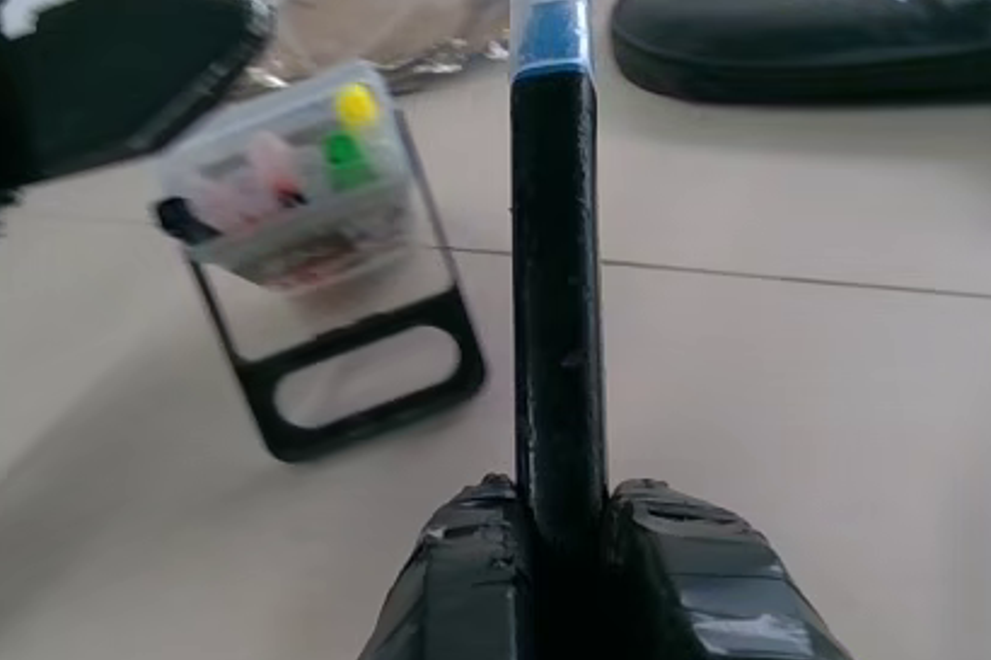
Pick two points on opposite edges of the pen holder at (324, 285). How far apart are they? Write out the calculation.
Physical size: about 10.1 cm
Endpoints: (256, 101), (379, 432)
Size in pixels = sqrt((379 - 256)^2 + (432 - 101)^2) = 353 px
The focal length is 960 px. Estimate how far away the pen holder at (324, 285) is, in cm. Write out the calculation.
Depth = focal length * physical size / size in pixels = 960 * 10.1 / 353 = 27.5 cm
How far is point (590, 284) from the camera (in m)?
0.092
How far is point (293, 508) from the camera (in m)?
0.284
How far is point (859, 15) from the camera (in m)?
0.348
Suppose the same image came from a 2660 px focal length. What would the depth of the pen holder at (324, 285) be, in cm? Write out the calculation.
Depth = focal length * physical size / size in pixels = 2660 * 10.1 / 353 = 76.1 cm
